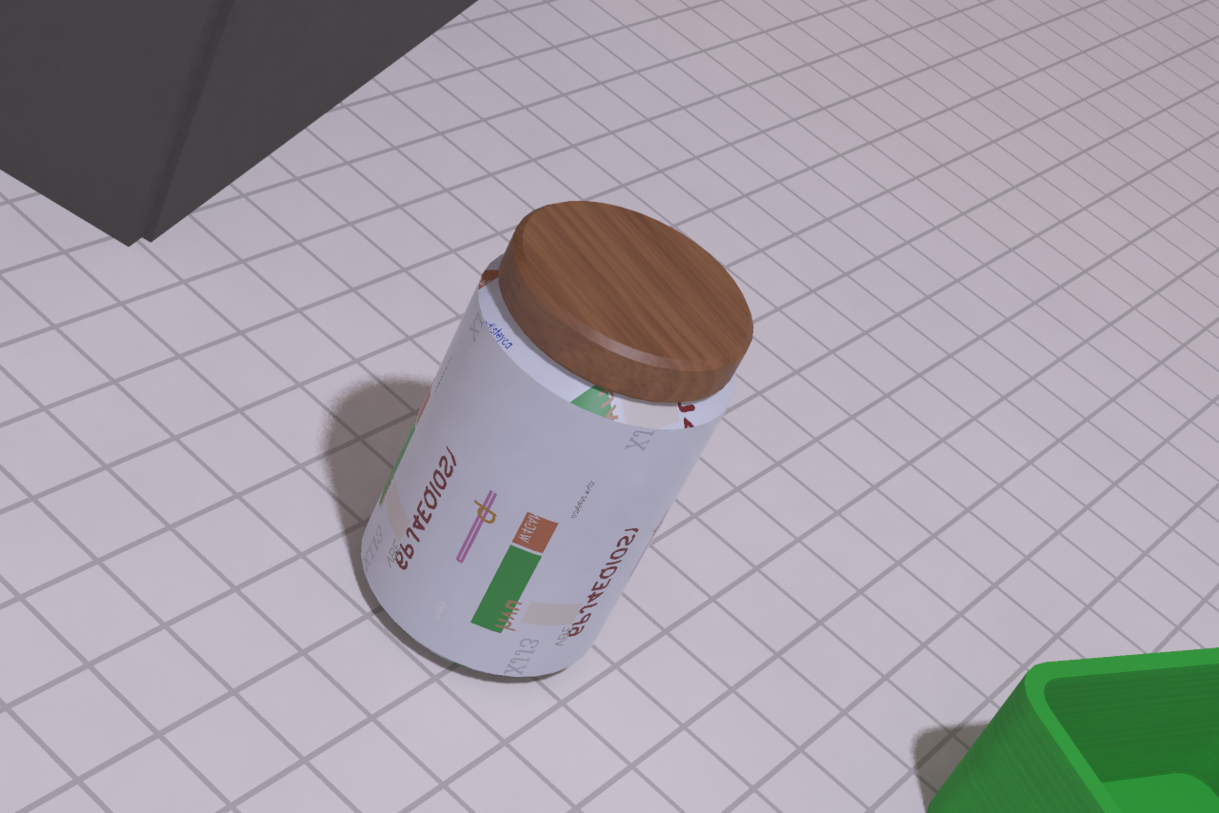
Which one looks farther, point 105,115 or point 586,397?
point 105,115

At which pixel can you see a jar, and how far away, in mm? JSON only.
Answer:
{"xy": [555, 438], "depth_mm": 565}

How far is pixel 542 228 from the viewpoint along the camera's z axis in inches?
22.77

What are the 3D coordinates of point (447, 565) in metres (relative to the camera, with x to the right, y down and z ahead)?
(-0.045, 0.044, 0.598)

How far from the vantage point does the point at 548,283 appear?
55.9 cm

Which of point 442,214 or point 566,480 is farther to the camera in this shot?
point 442,214

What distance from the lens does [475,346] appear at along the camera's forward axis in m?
0.575

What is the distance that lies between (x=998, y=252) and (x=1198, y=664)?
1.084 feet

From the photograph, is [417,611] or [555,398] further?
[417,611]

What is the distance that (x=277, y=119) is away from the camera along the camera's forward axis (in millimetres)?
770

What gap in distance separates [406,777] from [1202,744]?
0.921 feet

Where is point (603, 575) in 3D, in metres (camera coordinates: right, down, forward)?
(-0.002, 0.047, 0.602)

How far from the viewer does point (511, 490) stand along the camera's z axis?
578 mm

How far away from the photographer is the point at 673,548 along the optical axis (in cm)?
70.4

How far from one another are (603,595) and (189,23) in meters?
0.220

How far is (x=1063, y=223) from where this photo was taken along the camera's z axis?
3.310 feet

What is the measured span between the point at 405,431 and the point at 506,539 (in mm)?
118

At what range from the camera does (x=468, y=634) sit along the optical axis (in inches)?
23.92
